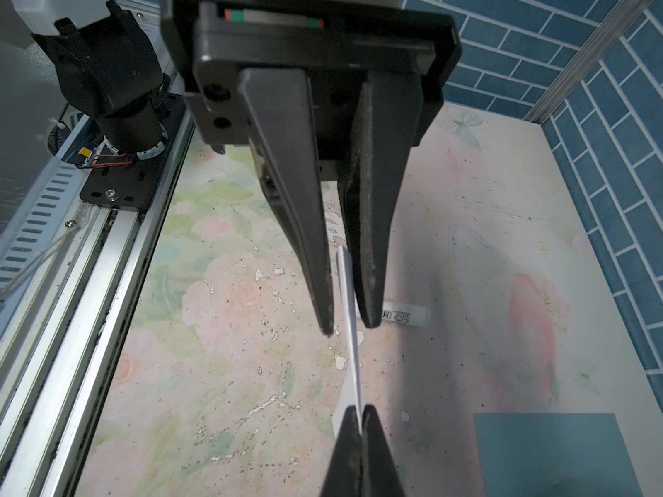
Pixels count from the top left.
distance point column 188, row 281 to point column 101, row 95 (inches)	7.6
point column 614, row 427 depth (from camera) (inches)	13.4
additional distance point column 576, row 118 beyond point column 195, row 353 (inches)	10.6
point column 251, row 115 camera range (inches)	3.4
